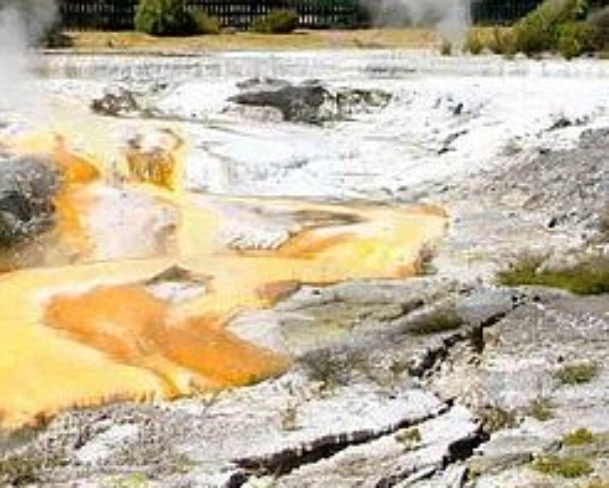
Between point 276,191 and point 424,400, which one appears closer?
point 424,400

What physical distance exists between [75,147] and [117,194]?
2382 millimetres

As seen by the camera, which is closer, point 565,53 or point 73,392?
point 73,392

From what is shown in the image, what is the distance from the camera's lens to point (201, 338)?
15.0 metres

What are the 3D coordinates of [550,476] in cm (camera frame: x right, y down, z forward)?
(163, 155, 1048)

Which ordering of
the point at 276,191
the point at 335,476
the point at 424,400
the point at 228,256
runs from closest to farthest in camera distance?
the point at 335,476, the point at 424,400, the point at 228,256, the point at 276,191

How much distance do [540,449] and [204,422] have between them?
2.77 metres

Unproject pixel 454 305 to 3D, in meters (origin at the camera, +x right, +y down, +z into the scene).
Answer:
(1.52, 0.62, 15.74)

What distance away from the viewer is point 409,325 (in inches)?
598

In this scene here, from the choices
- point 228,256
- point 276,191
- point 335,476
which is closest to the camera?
point 335,476

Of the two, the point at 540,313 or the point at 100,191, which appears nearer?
the point at 540,313

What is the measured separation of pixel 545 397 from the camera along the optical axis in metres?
12.8

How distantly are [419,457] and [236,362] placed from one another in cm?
351

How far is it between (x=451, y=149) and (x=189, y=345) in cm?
1047

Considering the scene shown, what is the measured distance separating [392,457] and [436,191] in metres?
11.7

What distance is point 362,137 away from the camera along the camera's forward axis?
2539cm

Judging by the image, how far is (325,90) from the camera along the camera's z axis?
27553 mm

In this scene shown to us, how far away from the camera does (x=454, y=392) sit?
519 inches

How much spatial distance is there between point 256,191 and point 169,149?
1.85 metres

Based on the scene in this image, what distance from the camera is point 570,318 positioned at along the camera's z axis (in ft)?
50.3

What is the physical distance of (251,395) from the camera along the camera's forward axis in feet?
43.6

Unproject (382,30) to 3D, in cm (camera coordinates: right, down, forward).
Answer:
(199, -541, 3828)

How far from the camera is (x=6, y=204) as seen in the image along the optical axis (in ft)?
67.2
